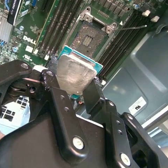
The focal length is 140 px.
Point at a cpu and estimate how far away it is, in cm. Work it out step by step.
Location: (76, 71)
Edge pixels: (57, 63), (90, 82)
Span in pixels = √((90 - 57)² + (82 - 63)²) = 38 px
Actual span ≈ 4.1 cm
Distance from the camera = focal length · actual span / span in pixels = 140 · 4.1 / 38 = 15.1 cm
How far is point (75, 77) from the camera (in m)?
0.146
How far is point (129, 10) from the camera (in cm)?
23.6
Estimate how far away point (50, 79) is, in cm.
10.5
